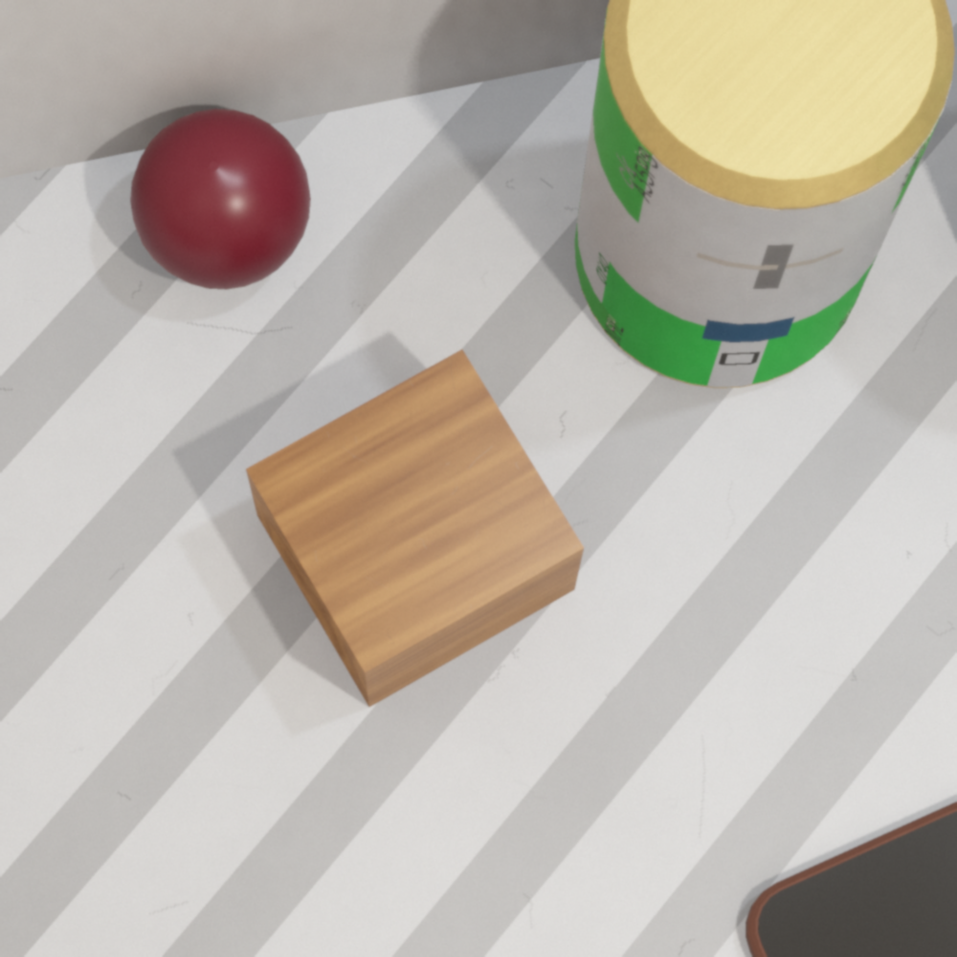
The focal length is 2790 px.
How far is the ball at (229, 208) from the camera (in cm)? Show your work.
True size ≈ 3.9 cm
Edge pixels: (156, 135), (283, 262)
Apparent size = sqrt((283 - 156)^2 + (262 - 135)^2) = 180 px
Depth = focal length * true size / apparent size = 2790 * 3.9 / 180 = 60.5 cm
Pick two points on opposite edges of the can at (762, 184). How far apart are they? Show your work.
True size ≈ 6.5 cm
Edge pixels: (586, 160), (900, 204)
Apparent size = sqrt((900 - 586)^2 + (204 - 160)^2) = 317 px
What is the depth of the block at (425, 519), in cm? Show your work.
True size ≈ 5.8 cm
Edge pixels: (301, 591), (530, 460)
Apparent size = sqrt((530 - 301)^2 + (591 - 460)^2) = 264 px
Depth = focal length * true size / apparent size = 2790 * 5.8 / 264 = 61.3 cm
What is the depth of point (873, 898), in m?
0.59
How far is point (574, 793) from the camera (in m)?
0.61
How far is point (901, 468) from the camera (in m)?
0.63
